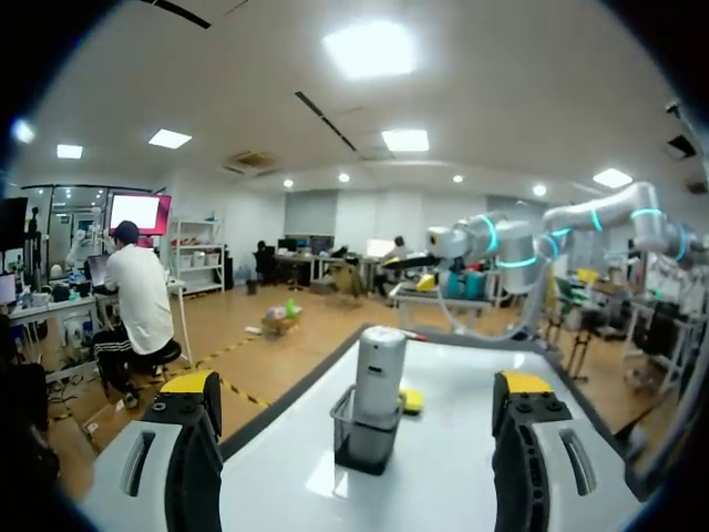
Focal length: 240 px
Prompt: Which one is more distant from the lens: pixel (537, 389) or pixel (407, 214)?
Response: Pixel (407, 214), I'd say.

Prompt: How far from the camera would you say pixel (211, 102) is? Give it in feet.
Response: It's 5.5 feet away.

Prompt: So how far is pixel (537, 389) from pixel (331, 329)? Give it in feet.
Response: Approximately 9.6 feet.

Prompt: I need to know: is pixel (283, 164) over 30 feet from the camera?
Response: no

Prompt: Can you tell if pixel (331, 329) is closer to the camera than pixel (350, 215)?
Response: yes

